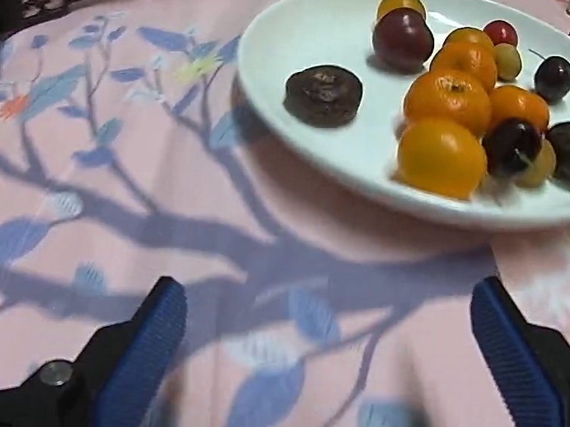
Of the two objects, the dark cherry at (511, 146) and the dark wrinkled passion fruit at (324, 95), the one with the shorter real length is the dark cherry.
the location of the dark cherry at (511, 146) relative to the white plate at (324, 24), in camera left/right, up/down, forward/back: 8.4 cm right, 9.1 cm down and 12.5 cm back
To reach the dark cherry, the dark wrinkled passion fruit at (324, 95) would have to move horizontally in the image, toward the right.
